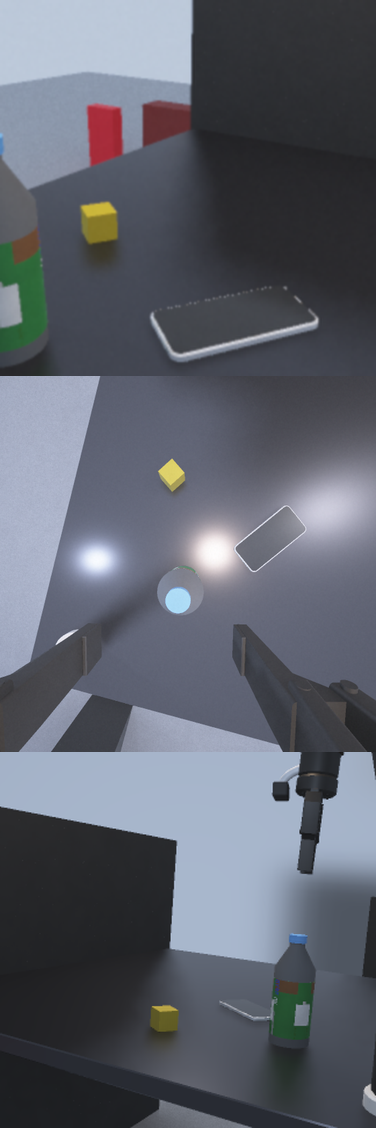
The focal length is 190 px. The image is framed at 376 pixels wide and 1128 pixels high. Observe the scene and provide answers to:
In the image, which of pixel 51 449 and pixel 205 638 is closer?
pixel 205 638

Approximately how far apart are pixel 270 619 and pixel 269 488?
28.3 centimetres

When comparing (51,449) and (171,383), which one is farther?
(51,449)

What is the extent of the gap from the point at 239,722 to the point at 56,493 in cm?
129.3

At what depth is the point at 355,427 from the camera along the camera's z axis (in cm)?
39.8

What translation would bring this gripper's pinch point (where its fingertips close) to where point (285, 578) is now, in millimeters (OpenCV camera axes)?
(224, -16, 290)

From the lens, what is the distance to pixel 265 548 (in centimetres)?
40.0

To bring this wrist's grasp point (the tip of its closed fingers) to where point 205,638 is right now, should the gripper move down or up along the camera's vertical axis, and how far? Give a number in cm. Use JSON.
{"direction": "down", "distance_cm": 11.6}

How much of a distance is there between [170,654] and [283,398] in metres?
0.60

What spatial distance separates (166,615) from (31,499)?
1144 millimetres

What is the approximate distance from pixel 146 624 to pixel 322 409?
59.1 cm

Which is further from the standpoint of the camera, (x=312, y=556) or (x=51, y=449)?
(x=51, y=449)

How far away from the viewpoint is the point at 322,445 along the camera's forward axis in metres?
0.40

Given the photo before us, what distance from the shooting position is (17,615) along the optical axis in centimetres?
107.5

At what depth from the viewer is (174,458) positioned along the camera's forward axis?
405mm

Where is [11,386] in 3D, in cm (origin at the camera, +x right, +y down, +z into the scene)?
(-96.9, -97.3, 103.7)

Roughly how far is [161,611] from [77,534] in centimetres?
24.8

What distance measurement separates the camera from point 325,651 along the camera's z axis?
16.27 inches

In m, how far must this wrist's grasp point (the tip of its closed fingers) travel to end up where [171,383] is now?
0.51

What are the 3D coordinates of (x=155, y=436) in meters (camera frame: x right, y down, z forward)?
(-0.069, -0.273, 0.404)

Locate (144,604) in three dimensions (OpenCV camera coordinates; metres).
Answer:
(-0.096, 0.089, 0.415)

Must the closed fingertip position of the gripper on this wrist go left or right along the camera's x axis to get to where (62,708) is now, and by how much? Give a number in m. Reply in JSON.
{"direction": "left", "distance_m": 0.706}

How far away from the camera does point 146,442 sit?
40.4 cm

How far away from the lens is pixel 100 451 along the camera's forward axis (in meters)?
0.41

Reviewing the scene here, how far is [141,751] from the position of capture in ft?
3.58
